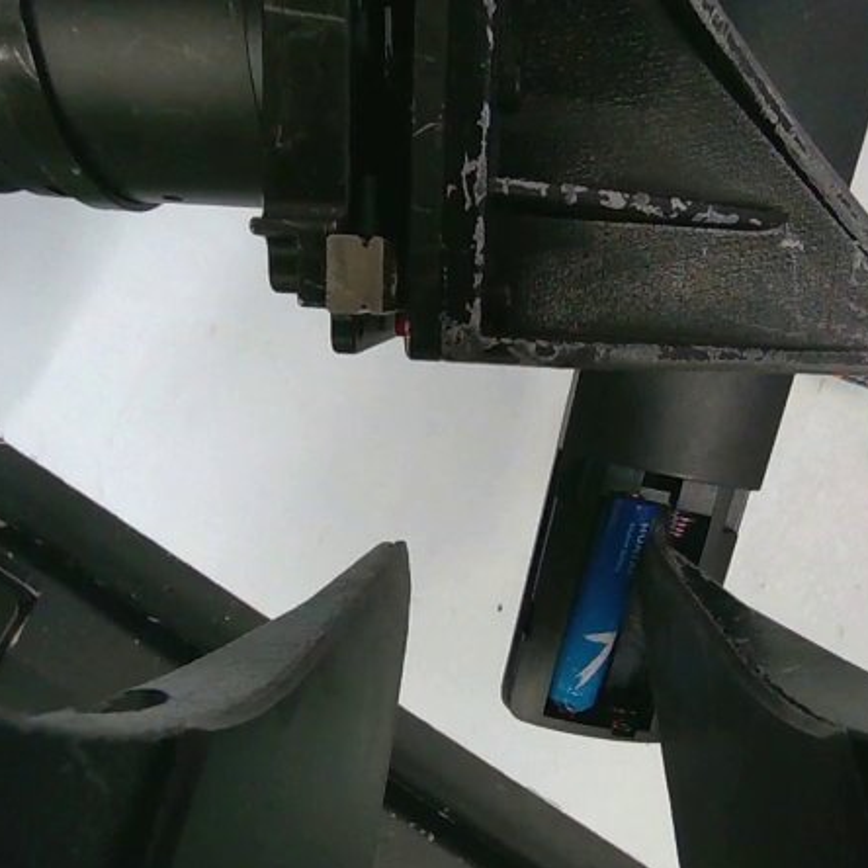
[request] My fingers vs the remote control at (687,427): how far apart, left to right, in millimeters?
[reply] Just about 29 mm right.
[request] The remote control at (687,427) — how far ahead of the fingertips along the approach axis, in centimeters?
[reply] Still 0.9 cm.
